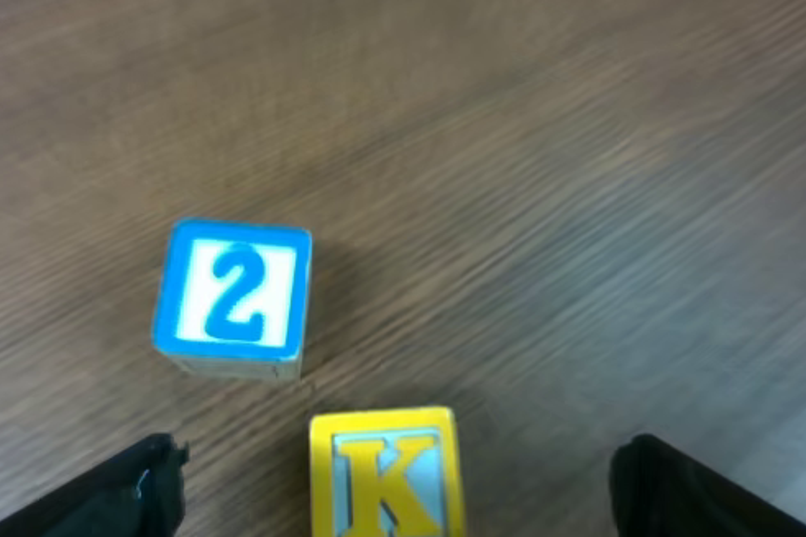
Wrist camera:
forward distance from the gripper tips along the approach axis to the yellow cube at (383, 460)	0.8 centimeters.
